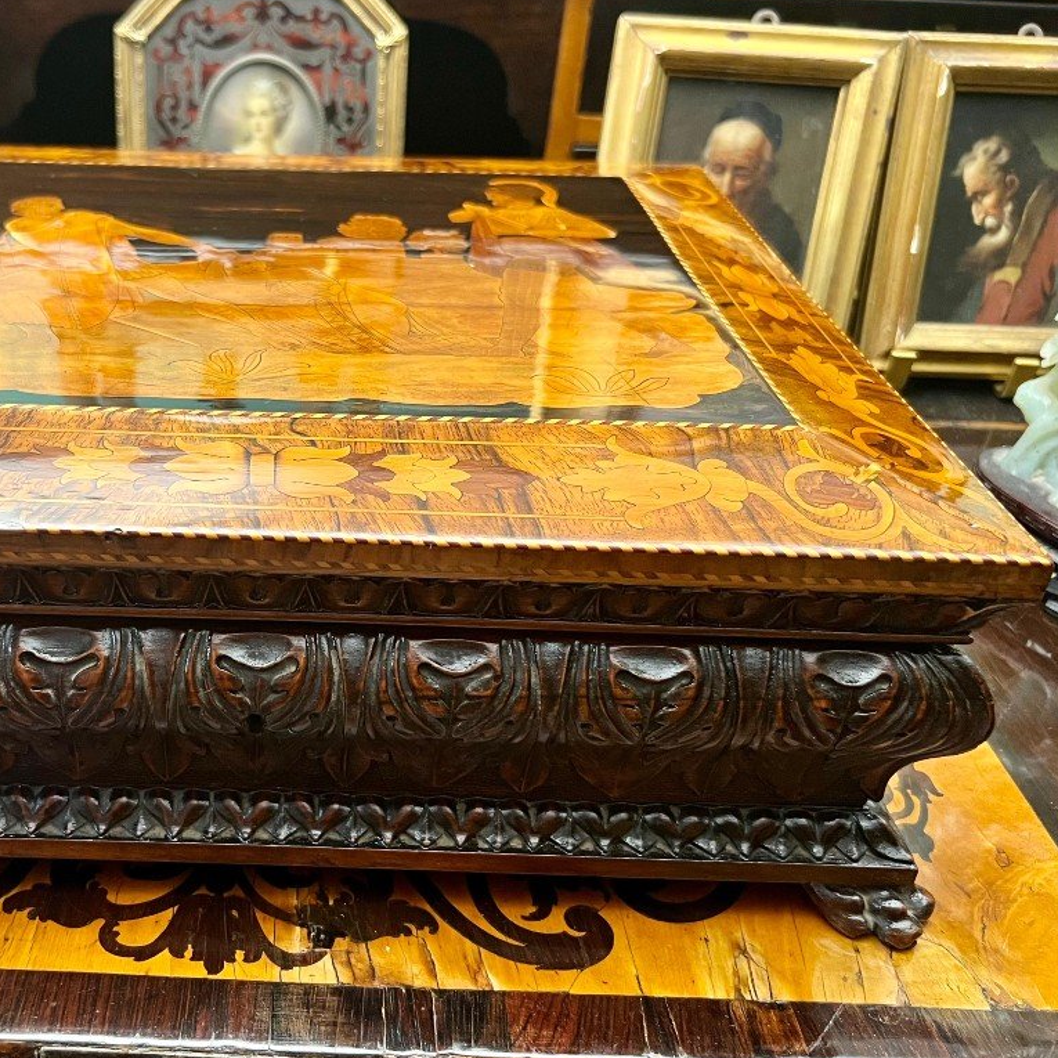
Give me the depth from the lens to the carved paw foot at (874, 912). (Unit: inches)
22.0
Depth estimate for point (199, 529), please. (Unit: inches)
19.3
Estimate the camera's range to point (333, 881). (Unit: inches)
22.7
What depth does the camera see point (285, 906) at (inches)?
22.4
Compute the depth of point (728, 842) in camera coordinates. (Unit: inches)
21.9
